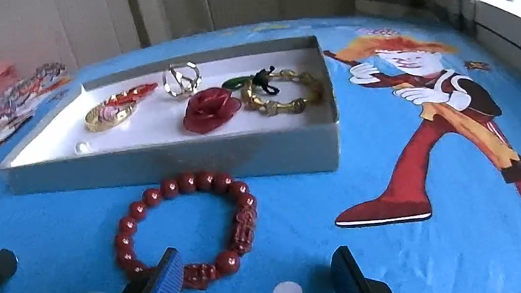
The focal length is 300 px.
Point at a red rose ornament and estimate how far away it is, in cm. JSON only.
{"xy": [212, 110], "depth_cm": 21.9}
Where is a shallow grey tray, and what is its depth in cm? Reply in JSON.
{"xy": [177, 171], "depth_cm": 18.3}
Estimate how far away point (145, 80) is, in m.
0.320
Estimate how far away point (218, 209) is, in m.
0.168
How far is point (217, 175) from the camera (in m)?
0.175
